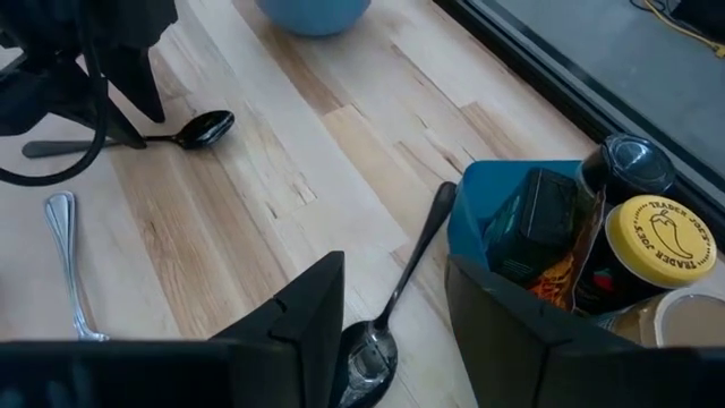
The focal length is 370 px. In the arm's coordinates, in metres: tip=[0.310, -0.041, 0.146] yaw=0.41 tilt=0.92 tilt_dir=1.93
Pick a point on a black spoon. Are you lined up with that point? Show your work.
Black spoon: pixel (366, 366)
Going straight down, the gripper lands at: (362, 356)
Gap right in the image ≈ 0.002 m
Gap up in the image ≈ -0.006 m
Image right, in the arm's axes = (cos(yaw), sin(yaw)) = (cos(0.41), sin(0.41)) = (0.917, 0.399)
Image up, in the arm's axes = (-sin(yaw), cos(yaw)) = (-0.399, 0.917)
Move = gap right × image right + gap up × image up = 0.002 × (0.917, 0.399) + (-0.006) × (-0.399, 0.917) = (0.004, -0.005) m
Goal = tip + move = (0.310, -0.041) + (0.004, -0.005) = (0.314, -0.046) m
Length of the move = √(0.004² + (-0.005)²) = 0.006 m
Lined up (within 0.02 m)? 0.006 < 0.02, so yes
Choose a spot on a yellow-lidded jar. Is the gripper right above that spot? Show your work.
Yellow-lidded jar: pixel (653, 254)
Going straight down, the gripper lands at: (362, 356)
Gap right in the image ≈ 0.137 m
Gap up in the image ≈ 0.034 m
Image right, in the arm's axes = (cos(yaw), sin(yaw)) = (cos(0.41), sin(0.41)) = (0.917, 0.399)
Image up, in the arm's axes = (-sin(yaw), cos(yaw)) = (-0.399, 0.917)
Move = gap right × image right + gap up × image up = 0.137 × (0.917, 0.399) + 0.034 × (-0.399, 0.917) = (0.112, 0.086) m
Goal = tip + move = (0.310, -0.041) + (0.112, 0.086) = (0.422, 0.045) m
Length of the move = √(0.112² + 0.086²) = 0.141 m
Lined up (within 0.02 m)? 0.141 ≥ 0.02, so no
